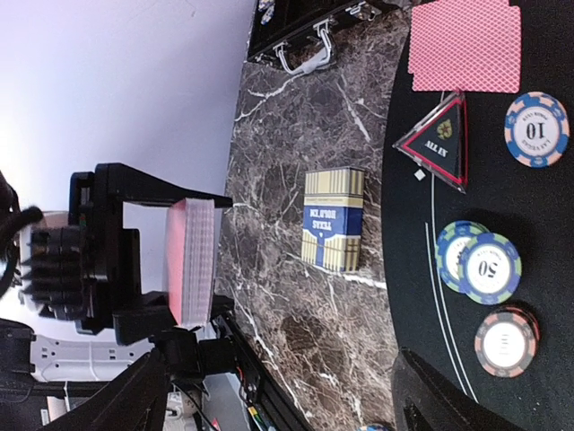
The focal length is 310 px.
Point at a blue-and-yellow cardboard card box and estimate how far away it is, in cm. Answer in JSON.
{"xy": [334, 190], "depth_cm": 26.8}
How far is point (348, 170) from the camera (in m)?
0.253
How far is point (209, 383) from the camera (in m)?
0.656
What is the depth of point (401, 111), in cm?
22.0
